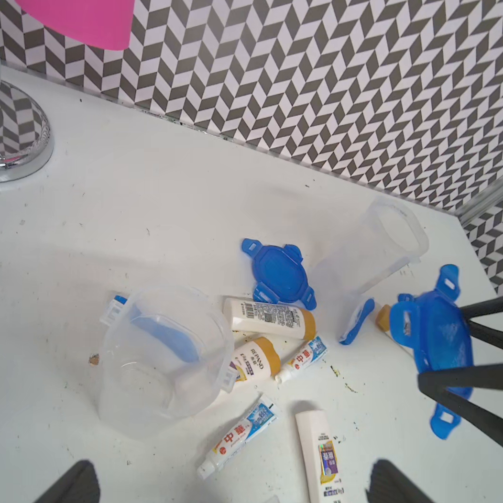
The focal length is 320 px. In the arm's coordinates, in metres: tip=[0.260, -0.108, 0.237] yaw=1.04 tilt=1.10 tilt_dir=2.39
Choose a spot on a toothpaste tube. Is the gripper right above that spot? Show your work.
Toothpaste tube: at (258, 419)
Where the gripper would land: (113, 500)
Error right in the picture ≈ 0.133 m
Error up in the picture ≈ 0.069 m
Picture right, in the arm's axes = (cos(yaw), sin(yaw)) = (cos(1.04), sin(1.04)) = (0.506, 0.862)
Picture up, in the arm's axes = (-sin(yaw), cos(yaw)) = (-0.862, 0.506)
Move = error right × picture right + error up × picture up = 0.133 × (0.506, 0.862) + 0.069 × (-0.862, 0.506) = (0.008, 0.150) m
Goal = tip + move = (0.260, -0.108) + (0.008, 0.150) = (0.268, 0.042) m
Length of the move = √(0.008² + 0.150²) = 0.150 m
Lined up (within 0.02 m)? 0.150 ≥ 0.02, so no
